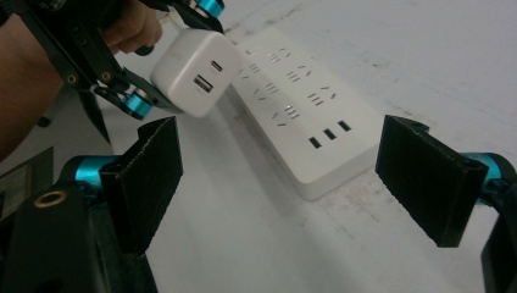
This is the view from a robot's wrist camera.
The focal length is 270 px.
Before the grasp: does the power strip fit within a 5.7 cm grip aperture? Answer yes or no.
No.
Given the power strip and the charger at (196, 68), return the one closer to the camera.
The charger.
